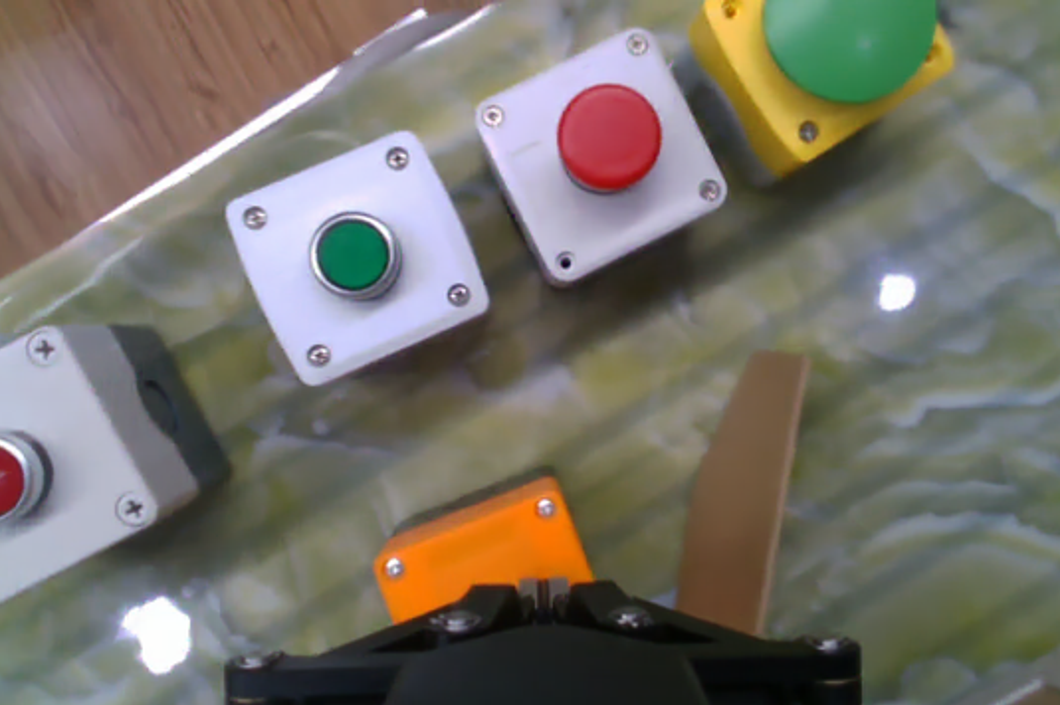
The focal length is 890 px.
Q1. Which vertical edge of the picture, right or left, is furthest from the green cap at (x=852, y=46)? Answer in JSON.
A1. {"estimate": "left"}

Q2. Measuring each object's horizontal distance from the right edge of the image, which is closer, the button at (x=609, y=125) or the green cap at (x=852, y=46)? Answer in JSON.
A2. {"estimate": "the green cap"}

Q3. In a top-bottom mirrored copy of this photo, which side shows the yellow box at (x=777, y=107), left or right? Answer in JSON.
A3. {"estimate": "right"}

